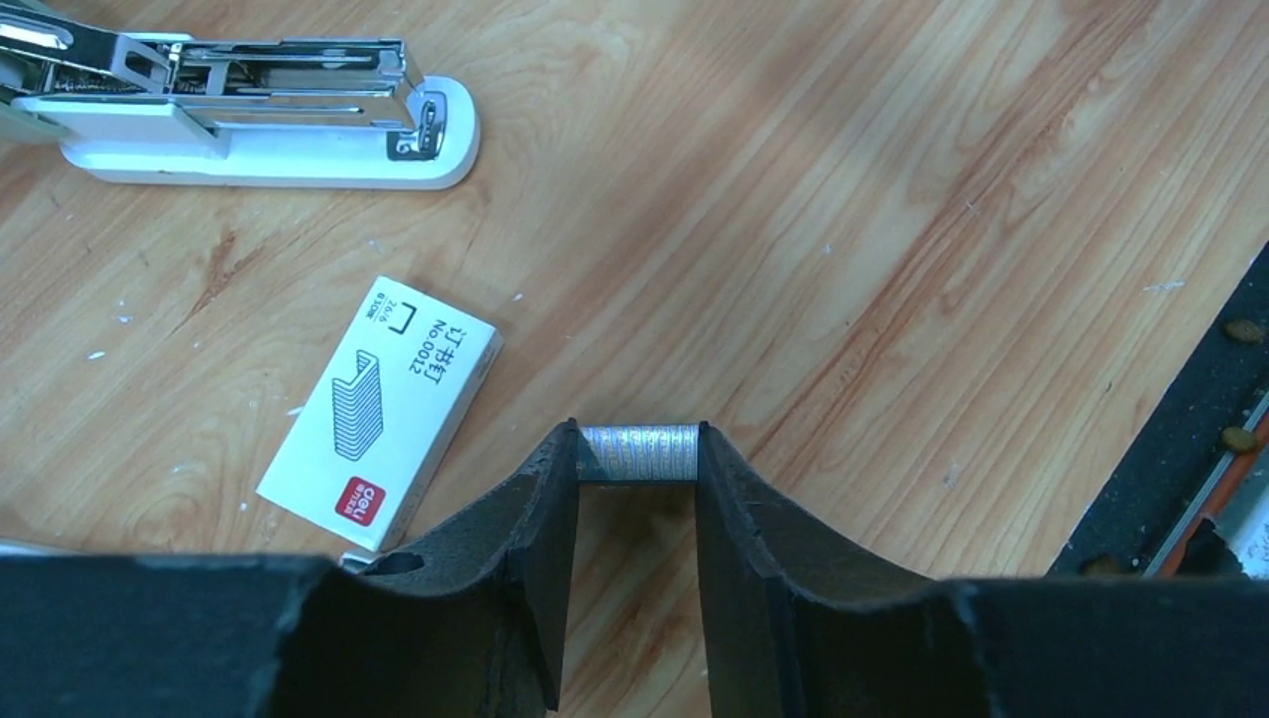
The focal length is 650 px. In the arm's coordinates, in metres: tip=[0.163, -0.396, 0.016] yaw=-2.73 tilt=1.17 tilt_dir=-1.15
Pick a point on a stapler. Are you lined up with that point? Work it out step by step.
Stapler: pixel (165, 108)
Where the gripper would land if lowered vertically: (640, 440)
Offset right in the image ≈ -0.107 m
Offset up in the image ≈ 0.071 m
Image right, in the arm's axes = (cos(yaw), sin(yaw)) = (cos(-2.73), sin(-2.73)) = (-0.916, -0.400)
Image up, in the arm's axes = (-sin(yaw), cos(yaw)) = (0.400, -0.916)
Move = offset right × image right + offset up × image up = -0.107 × (-0.916, -0.400) + 0.071 × (0.400, -0.916) = (0.126, -0.022) m
Target = tip + move = (0.163, -0.396) + (0.126, -0.022) = (0.289, -0.418) m
Length of the move = √(0.126² + (-0.022)²) = 0.128 m
Lined up (within 0.02 m)? 0.128 ≥ 0.02, so no
